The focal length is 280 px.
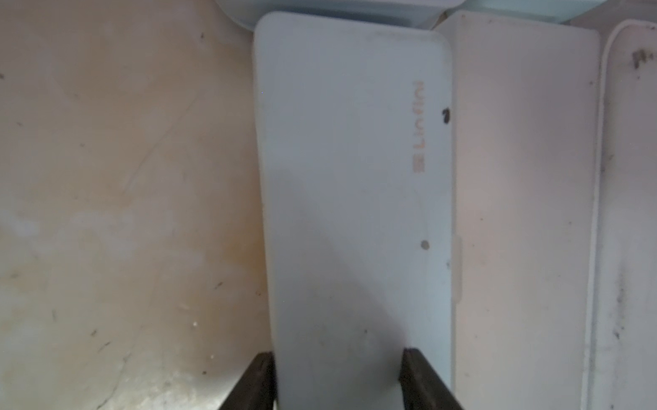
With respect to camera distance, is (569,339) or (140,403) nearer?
(140,403)

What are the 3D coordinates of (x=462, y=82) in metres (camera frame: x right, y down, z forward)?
(0.047, -0.040, 0.099)

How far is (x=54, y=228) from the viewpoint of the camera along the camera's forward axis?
0.087m

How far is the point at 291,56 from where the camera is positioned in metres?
0.079

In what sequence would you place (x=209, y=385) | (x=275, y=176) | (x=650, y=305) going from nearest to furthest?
1. (x=275, y=176)
2. (x=209, y=385)
3. (x=650, y=305)

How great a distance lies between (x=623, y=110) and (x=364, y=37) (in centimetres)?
11.6

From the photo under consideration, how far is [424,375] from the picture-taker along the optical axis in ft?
0.269

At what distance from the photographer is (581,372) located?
0.119 m

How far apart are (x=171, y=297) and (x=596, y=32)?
188 mm

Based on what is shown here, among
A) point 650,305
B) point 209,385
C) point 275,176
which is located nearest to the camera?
point 275,176

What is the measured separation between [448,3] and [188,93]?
89 mm

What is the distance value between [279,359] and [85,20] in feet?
0.359

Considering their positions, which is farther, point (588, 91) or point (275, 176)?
point (588, 91)

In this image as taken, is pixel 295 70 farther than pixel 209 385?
No

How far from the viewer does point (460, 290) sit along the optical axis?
0.334 ft

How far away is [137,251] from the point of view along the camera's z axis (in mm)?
93

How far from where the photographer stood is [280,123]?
3.08 inches

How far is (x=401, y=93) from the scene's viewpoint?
88 millimetres

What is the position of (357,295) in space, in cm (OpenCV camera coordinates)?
(0.9, 2.6, 8.5)

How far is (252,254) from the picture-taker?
103mm

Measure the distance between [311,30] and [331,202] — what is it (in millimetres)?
45

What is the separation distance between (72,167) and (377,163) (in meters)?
0.092

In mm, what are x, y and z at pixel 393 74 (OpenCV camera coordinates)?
(20, -37, 87)
